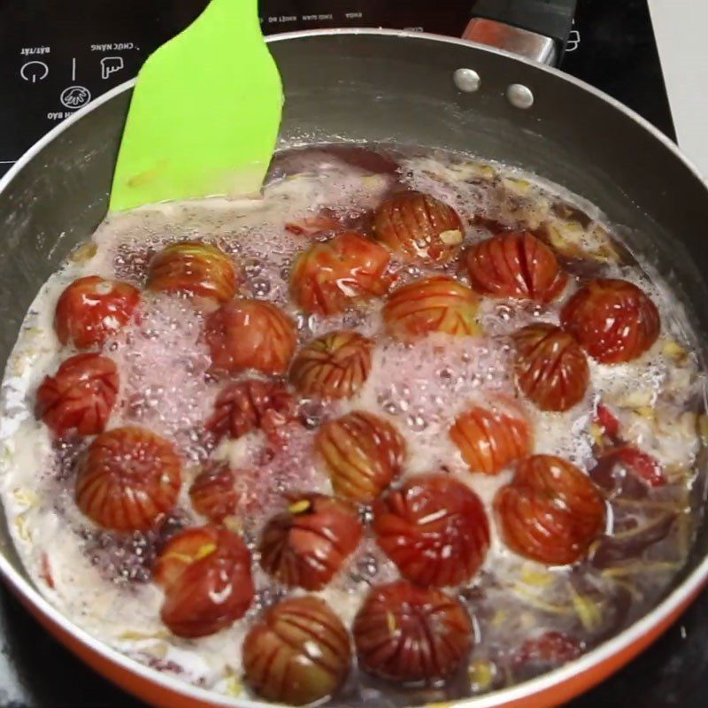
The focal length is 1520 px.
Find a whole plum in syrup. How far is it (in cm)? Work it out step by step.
Pixel: (411, 634)
Opposite edges: (353, 627), (472, 642)
Size in the image = √((472 - 353)² + (642 - 627)²) = 120 px
Real size ≈ 4.1 cm
Distance from the camera = focal length × real size / size in the image = 1520 × 4.1 / 120 = 51.9 cm
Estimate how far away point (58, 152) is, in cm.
63.3
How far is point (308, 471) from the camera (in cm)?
57.3
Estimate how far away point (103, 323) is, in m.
0.608
